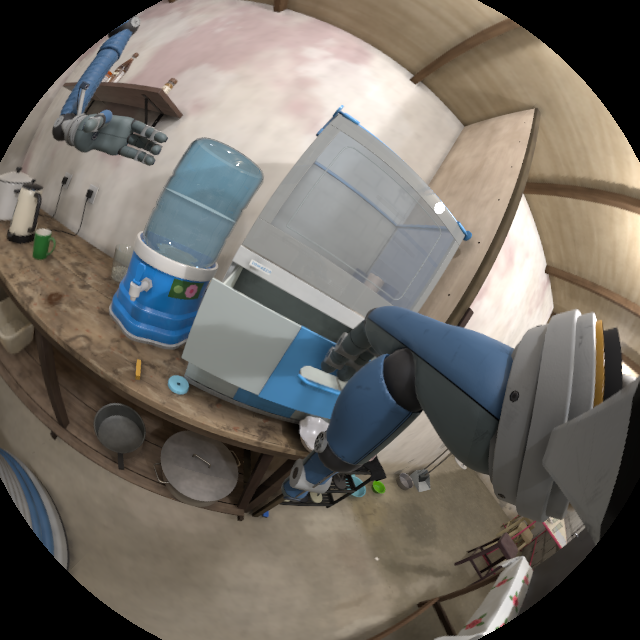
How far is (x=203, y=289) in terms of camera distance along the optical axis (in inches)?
22.95

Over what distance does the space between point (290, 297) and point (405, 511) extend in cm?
198.4

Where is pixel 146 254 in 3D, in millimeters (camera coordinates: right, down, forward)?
(-437, -165, 400)

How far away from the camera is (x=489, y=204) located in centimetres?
46.4

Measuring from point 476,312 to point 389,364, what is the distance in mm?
1265

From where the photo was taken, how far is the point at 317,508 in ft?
3.282

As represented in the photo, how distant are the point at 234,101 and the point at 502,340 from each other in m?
2.175

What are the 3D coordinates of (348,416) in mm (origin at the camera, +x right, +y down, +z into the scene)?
(17, 57, 117)

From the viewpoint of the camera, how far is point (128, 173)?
1.669 ft

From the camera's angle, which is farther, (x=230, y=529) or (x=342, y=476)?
(x=342, y=476)

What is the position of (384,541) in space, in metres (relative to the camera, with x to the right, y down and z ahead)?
(0.452, 1.551, 0.876)

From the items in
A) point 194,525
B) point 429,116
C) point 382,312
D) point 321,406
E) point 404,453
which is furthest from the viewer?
point 404,453

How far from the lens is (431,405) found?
8.1 cm

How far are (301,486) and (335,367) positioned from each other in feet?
0.562

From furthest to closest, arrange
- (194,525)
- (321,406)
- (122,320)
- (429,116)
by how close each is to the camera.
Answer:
1. (429,116)
2. (194,525)
3. (122,320)
4. (321,406)

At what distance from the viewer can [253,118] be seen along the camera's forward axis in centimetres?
56.8

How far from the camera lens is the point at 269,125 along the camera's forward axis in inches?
23.51

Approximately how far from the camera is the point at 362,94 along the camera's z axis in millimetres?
581

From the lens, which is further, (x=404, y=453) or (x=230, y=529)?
(x=404, y=453)

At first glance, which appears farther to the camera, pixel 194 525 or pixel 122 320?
pixel 194 525

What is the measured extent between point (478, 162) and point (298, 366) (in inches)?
40.39

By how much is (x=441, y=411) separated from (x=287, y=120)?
101.8 centimetres

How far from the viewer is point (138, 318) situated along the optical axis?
17.31 inches
